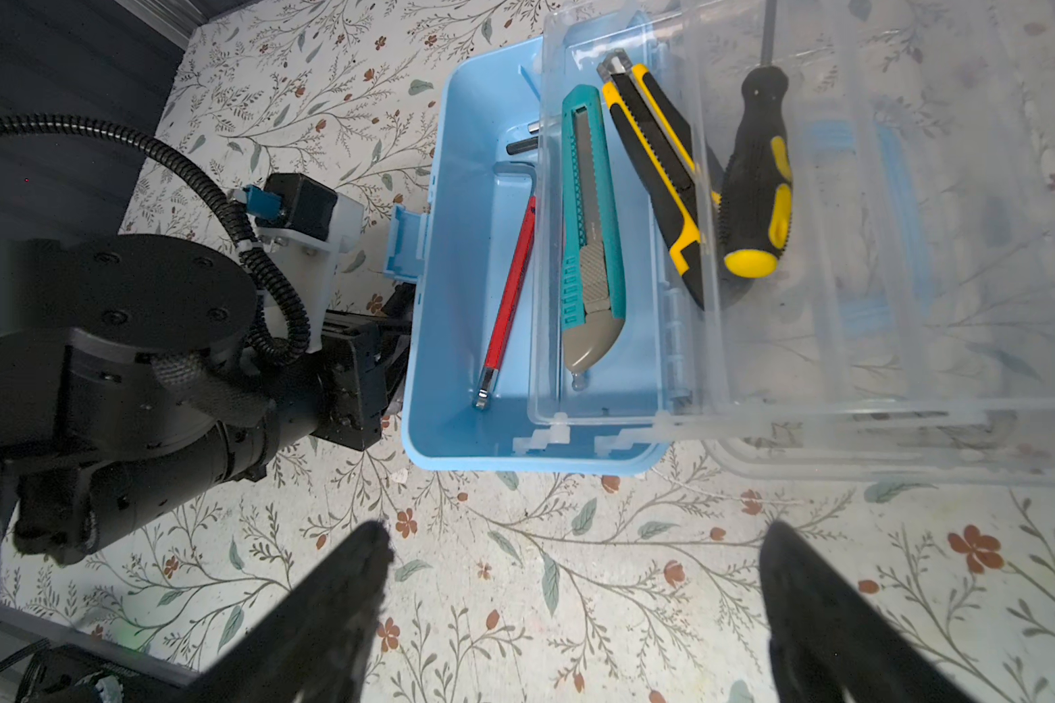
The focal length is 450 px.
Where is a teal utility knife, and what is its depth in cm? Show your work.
Location: (588, 229)
Endpoints: (588, 85), (594, 363)
Apparent size = √((594 - 588)² + (363 - 85)²) = 278 px
True size ≈ 15.6 cm
Depth = focal length × true size / apparent size = 450 × 15.6 / 278 = 25.3 cm
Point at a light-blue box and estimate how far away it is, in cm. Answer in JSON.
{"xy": [454, 245], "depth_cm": 33.3}
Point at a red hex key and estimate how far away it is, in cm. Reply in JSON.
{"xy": [510, 285], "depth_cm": 33.9}
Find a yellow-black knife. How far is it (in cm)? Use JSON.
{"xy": [657, 161], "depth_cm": 23.2}
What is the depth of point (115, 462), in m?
0.175
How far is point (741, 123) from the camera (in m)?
0.186
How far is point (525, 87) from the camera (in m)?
0.355
